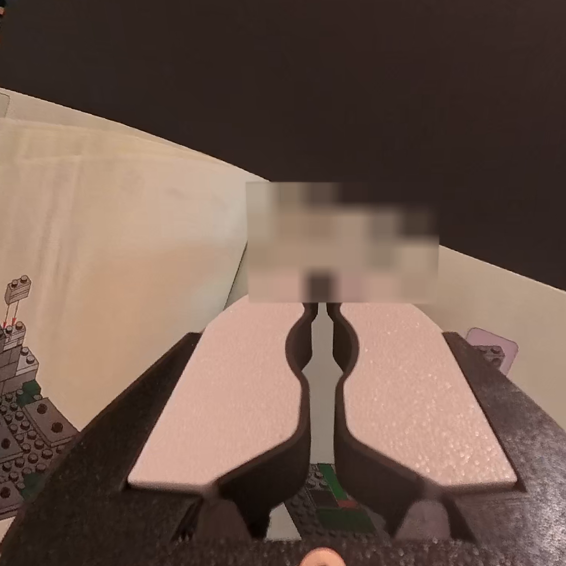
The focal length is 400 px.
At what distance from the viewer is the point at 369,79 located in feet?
0.51

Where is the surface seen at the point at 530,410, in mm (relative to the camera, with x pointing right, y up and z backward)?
(47, -24, -71)

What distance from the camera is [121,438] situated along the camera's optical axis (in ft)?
0.24

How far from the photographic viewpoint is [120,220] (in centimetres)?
14.9

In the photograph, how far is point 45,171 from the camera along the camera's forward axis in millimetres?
166

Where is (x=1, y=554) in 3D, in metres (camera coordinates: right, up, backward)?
(-0.039, -0.038, -0.059)

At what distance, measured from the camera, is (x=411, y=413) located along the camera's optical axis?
0.239 feet

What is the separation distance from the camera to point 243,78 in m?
0.17

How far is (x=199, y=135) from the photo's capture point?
17.4 cm

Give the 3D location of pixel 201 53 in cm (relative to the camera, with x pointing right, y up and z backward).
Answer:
(-3.3, 9.6, -17.5)

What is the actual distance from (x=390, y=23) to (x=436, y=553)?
173mm

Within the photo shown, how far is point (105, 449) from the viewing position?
2.82 inches

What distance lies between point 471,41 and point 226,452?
0.16 metres

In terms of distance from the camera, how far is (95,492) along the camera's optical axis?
0.07 m
